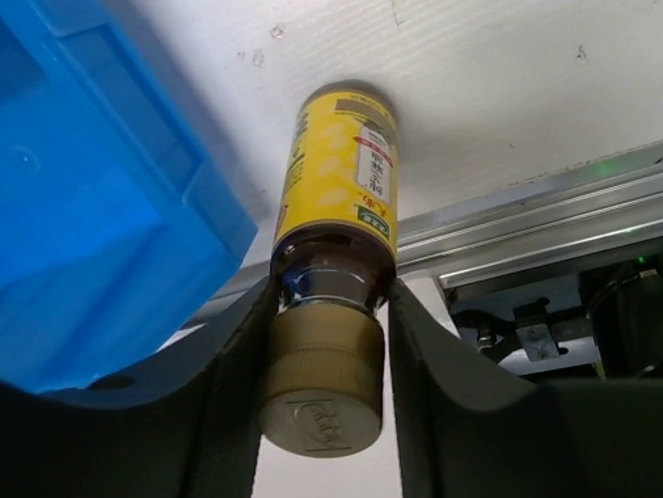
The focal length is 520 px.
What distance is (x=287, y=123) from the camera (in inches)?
9.37

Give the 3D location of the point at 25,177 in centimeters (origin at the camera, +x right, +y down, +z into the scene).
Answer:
(-16.8, -3.9, 28.7)

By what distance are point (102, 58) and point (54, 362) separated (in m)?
0.130

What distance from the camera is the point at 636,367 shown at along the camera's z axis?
8.16 inches

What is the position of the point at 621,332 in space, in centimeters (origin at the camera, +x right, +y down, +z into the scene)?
(13.0, 3.7, 22.3)

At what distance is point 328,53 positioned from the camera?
214 mm

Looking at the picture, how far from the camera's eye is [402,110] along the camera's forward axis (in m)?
0.223

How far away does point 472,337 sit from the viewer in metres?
0.290

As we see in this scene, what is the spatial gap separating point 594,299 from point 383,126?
0.142m

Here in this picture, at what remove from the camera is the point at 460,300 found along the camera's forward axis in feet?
0.912

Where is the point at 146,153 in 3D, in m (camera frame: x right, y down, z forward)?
(-0.072, -0.037, 0.201)

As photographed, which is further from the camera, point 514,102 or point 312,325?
point 514,102

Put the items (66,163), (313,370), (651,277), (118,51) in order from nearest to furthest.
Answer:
(313,370) → (118,51) → (651,277) → (66,163)

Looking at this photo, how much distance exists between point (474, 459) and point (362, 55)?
0.621 feet

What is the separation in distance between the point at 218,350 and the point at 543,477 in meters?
0.064

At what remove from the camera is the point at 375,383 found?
11.8 cm

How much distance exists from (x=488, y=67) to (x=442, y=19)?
1.08 inches

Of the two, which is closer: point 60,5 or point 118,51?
point 60,5

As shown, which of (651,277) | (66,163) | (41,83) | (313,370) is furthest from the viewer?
(66,163)

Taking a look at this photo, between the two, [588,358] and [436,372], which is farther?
[588,358]

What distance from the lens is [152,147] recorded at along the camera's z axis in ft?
0.670

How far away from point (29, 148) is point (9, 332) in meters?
0.099

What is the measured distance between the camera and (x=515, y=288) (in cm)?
26.6
